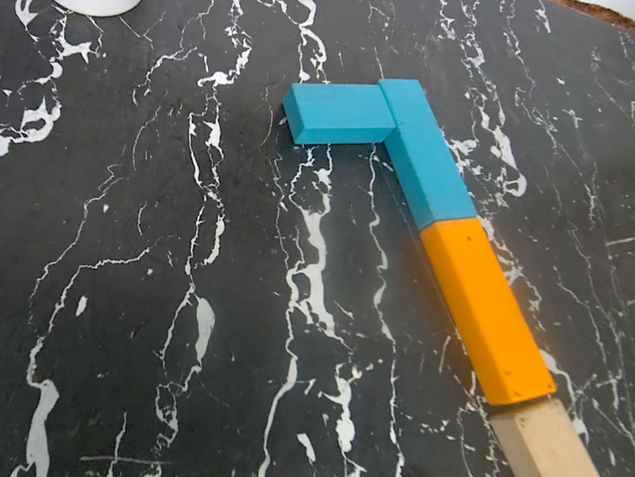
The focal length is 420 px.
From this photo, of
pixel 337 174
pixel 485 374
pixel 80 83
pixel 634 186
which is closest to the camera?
pixel 80 83

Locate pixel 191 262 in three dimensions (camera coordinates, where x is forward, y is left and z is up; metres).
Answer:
(0.190, 0.059, -0.010)

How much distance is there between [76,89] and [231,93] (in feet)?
0.283

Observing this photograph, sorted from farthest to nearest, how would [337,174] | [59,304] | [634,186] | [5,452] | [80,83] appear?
1. [634,186]
2. [337,174]
3. [80,83]
4. [59,304]
5. [5,452]

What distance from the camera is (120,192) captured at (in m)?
0.187

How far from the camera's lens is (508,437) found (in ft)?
0.726

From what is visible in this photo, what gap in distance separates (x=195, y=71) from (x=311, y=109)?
0.070 metres

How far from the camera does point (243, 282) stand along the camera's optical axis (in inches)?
7.81

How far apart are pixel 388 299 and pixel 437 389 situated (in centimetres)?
4.4

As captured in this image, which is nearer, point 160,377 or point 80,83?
point 160,377

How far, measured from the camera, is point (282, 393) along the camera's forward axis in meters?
0.186

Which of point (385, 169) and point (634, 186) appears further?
point (634, 186)

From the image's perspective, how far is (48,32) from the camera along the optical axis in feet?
0.671

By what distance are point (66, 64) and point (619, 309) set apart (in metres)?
0.337

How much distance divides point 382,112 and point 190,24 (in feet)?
0.411

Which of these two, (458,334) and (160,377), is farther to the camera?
(458,334)

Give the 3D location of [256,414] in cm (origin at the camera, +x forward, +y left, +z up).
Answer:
(17.7, 2.6, -6.9)

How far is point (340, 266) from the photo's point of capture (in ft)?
0.745

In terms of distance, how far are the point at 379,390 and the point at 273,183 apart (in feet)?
0.354

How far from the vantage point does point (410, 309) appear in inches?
9.25

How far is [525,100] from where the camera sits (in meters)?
0.354

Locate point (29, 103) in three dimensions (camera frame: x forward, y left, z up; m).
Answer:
(0.183, 0.143, 0.065)

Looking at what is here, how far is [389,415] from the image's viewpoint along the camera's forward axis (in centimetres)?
20.6
